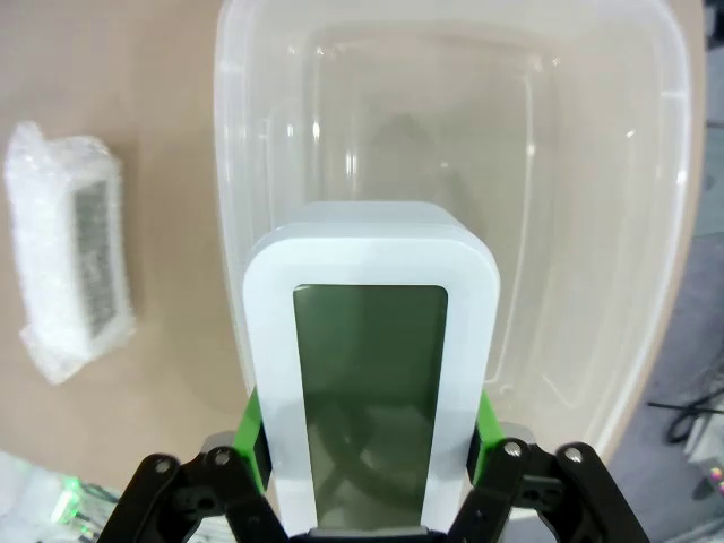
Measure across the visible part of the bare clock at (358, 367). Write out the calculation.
Real size: about 6.0 cm
Endpoints: (253, 367), (484, 367)
Size in pixels = 484 - 253 = 231 px
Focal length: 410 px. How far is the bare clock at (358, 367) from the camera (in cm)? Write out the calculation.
Depth = focal length * real size / size in pixels = 410 * 6.0 / 231 = 10.6 cm
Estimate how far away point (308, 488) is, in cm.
11.9
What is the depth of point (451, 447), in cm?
11.2
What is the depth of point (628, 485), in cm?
170.1
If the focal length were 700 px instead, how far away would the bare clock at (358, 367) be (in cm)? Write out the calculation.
Depth = focal length * real size / size in pixels = 700 * 6.0 / 231 = 18.2 cm
